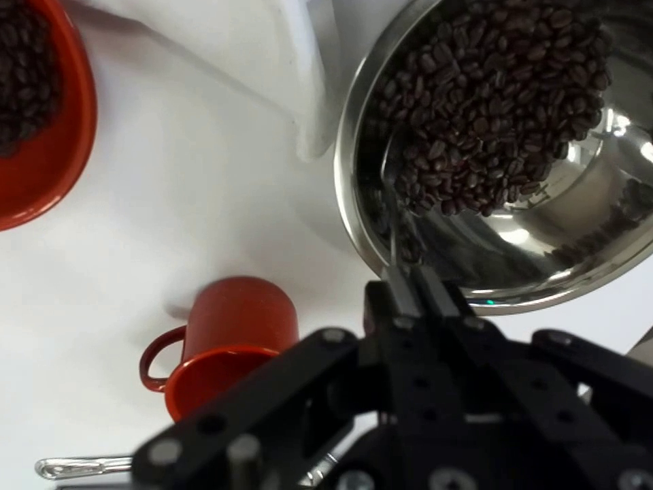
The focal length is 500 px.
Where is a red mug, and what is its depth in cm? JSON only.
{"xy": [241, 316], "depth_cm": 31.7}
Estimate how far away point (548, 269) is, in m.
0.285
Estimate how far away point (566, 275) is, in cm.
27.9
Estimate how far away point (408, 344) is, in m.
0.120
